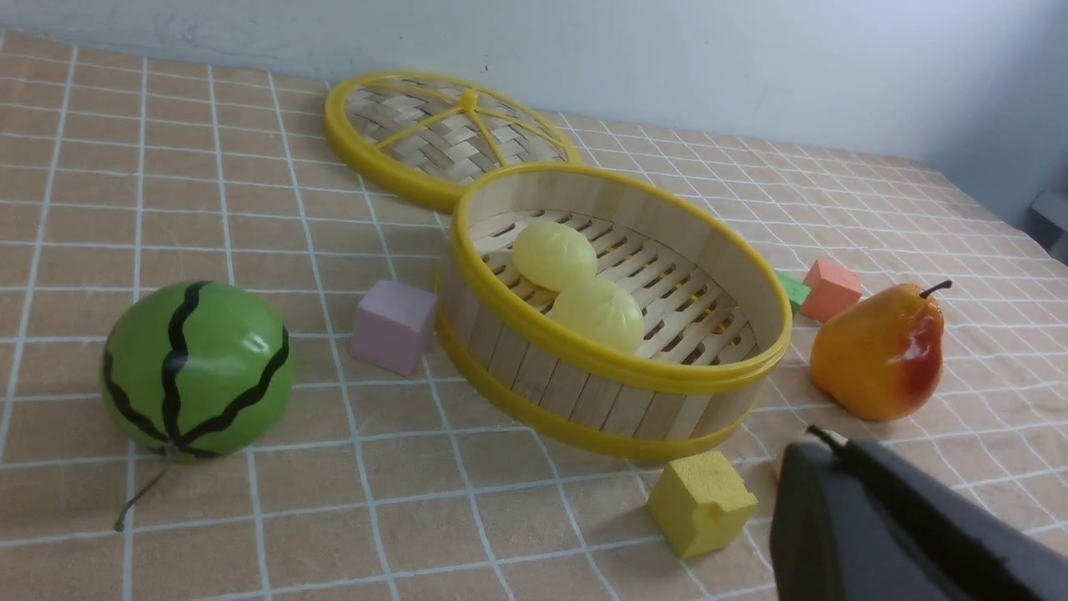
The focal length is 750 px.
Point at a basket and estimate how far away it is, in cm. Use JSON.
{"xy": [617, 367], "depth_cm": 37.9}
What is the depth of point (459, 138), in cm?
60.2
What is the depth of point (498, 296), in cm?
39.3
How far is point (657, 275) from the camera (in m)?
0.533
